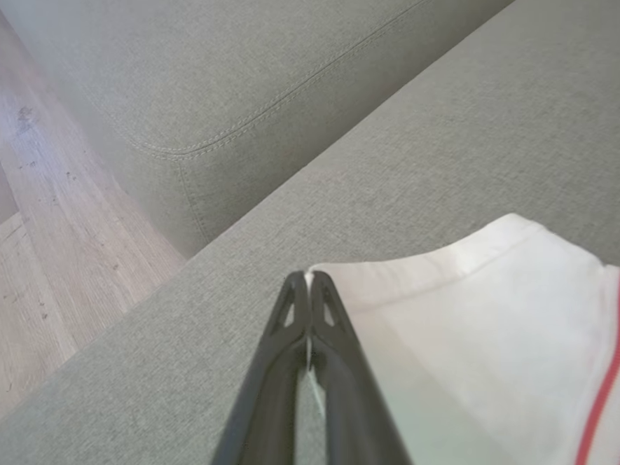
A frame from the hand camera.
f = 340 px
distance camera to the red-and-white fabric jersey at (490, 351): 0.137 m.
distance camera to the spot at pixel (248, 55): 0.345 m.
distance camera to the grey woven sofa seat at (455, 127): 0.226 m.
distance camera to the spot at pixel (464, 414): 0.127 m.
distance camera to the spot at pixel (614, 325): 0.129 m.
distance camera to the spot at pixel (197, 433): 0.148 m.
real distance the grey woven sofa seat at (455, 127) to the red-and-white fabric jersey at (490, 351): 0.148 m.
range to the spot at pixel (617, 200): 0.170 m.
